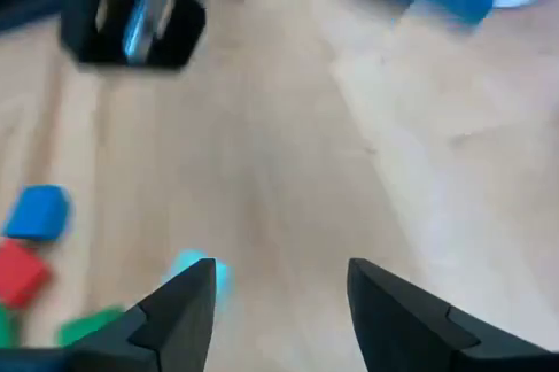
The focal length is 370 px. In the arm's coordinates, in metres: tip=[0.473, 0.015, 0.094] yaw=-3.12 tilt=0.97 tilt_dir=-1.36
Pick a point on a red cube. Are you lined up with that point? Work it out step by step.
Red cube: at (10, 276)
Spot straight below the gripper: (317, 347)
Error right in the picture ~ -0.178 m
Error up in the picture ~ 0.045 m
Picture right, in the arm's axes = (cos(yaw), sin(yaw)) = (cos(-3.12), sin(-3.12)) = (-1.000, -0.022)
Picture up, in the arm's axes = (-sin(yaw), cos(yaw)) = (0.022, -1.000)
Move = error right * picture right + error up * picture up = -0.178 * (-1.000, -0.022) + 0.045 * (0.022, -1.000) = (0.179, -0.041) m
Target = tip + move = (0.473, 0.015) + (0.179, -0.041) = (0.652, -0.026) m
Distance to move = sqrt(0.179**2 + (-0.041)**2) = 0.184 m
Lined up (within 0.02 m)? 0.184 >= 0.02, so no
